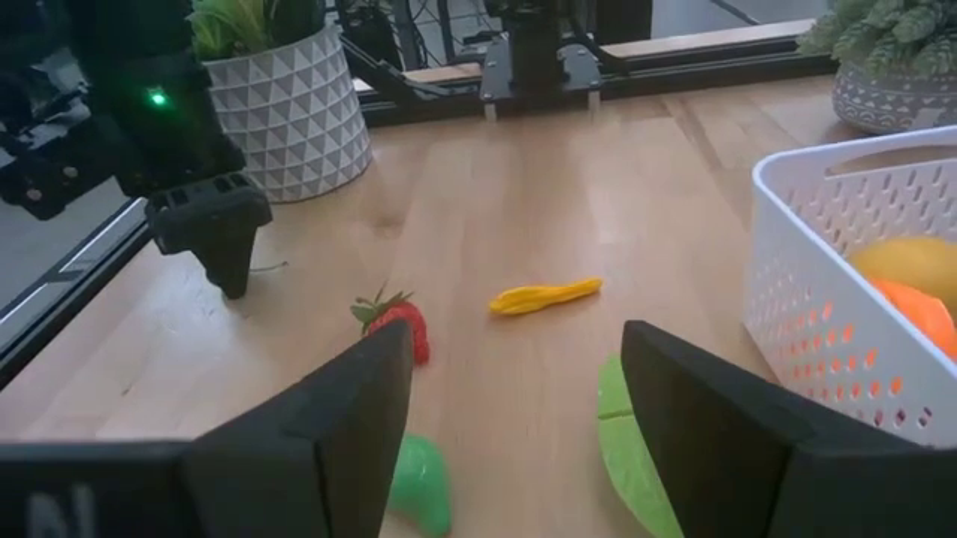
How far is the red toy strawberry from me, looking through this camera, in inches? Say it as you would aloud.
ten inches
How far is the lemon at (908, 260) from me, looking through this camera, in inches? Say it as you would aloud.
eight inches
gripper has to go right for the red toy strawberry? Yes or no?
no
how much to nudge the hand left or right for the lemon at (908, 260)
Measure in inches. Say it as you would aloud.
right by seven inches
